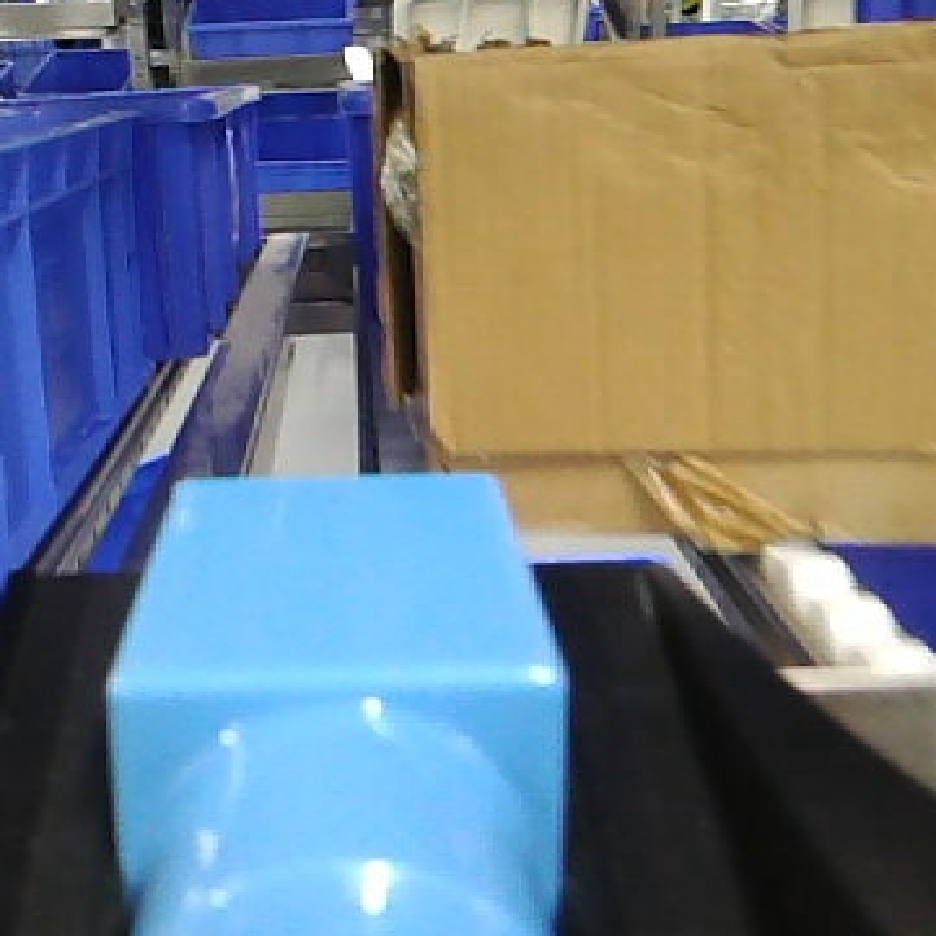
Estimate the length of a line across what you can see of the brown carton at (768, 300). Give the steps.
Physical span ≈ 18.3 cm
Edges: (768, 37), (768, 543)
Span in pixels = 543 - 37 = 506 px
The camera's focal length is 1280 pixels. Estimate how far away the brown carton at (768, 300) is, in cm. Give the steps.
Depth = focal length · physical span / span in pixels = 1280 · 18.3 / 506 = 46.3 cm
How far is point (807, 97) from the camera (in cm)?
44.8
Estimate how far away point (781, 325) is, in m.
0.461
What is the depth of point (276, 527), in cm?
10.3
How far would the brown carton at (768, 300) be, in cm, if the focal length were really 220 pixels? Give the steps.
Depth = focal length · physical span / span in pixels = 220 · 18.3 / 506 = 8.0 cm
